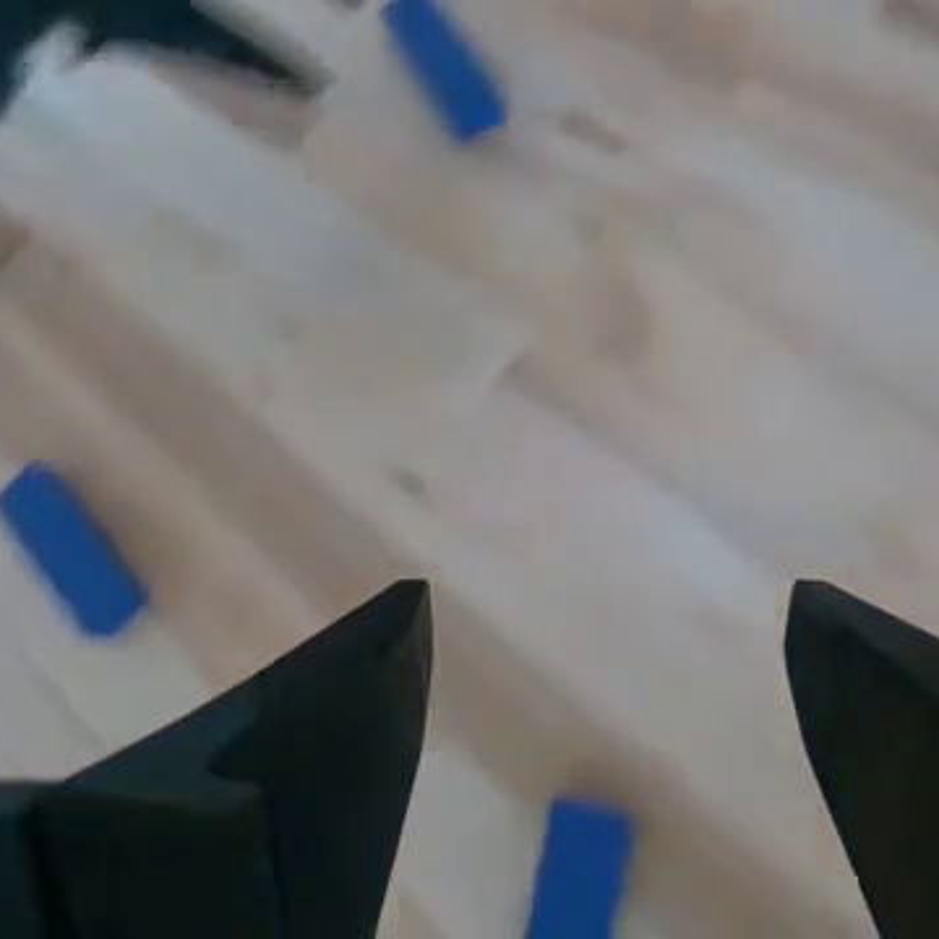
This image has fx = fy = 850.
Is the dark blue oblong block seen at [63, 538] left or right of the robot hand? Left.
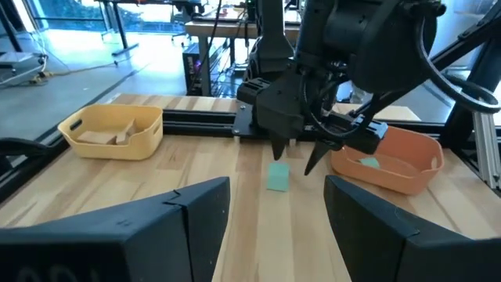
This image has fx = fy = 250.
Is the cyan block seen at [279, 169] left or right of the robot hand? Right.
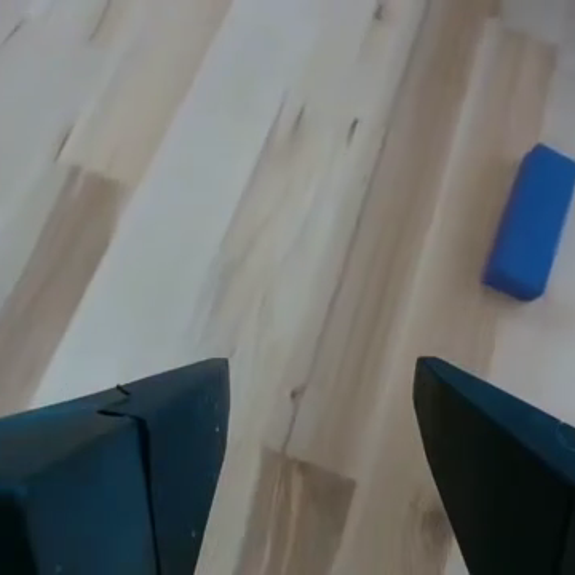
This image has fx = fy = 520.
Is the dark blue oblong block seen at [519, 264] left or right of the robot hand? Right.
